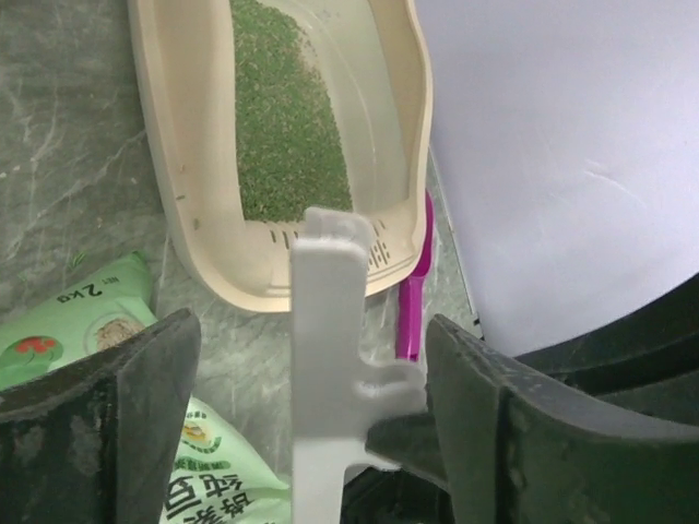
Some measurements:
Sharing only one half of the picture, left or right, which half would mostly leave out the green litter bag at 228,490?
Right

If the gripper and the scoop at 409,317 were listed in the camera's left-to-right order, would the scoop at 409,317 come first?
No

